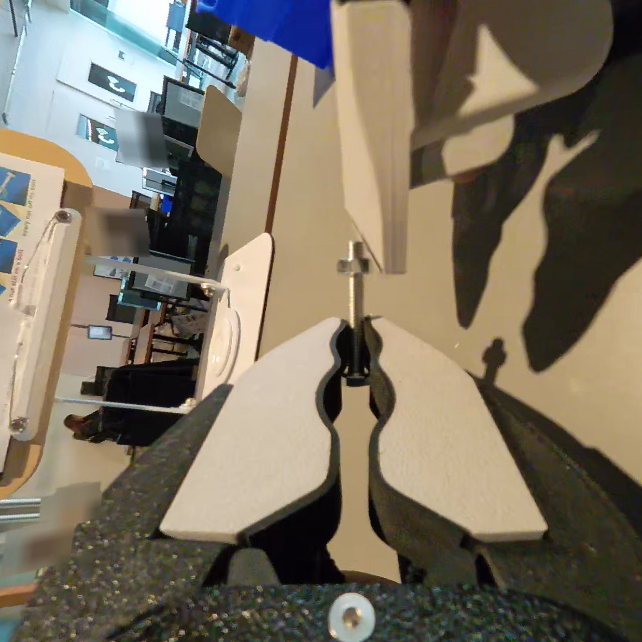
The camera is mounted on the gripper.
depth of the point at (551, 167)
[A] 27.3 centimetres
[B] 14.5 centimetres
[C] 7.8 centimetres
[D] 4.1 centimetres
B

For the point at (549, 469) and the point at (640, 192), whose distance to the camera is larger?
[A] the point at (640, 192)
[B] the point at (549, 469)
A

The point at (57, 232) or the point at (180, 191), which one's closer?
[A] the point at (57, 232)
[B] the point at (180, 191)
A

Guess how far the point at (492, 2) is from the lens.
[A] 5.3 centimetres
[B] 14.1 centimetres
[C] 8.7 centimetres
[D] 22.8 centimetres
C

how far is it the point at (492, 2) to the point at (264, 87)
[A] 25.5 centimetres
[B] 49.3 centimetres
B

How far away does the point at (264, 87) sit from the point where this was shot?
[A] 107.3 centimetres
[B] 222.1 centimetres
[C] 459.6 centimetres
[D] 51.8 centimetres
D

